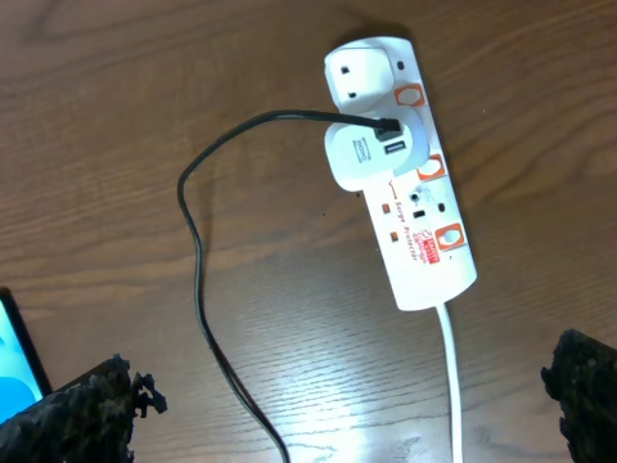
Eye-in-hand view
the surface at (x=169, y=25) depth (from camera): 14 inches.
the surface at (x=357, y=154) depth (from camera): 11 inches.
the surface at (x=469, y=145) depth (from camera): 13 inches.
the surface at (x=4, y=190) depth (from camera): 15 inches.
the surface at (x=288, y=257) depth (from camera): 14 inches.
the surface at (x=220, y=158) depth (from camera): 14 inches.
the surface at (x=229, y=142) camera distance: 14 inches.
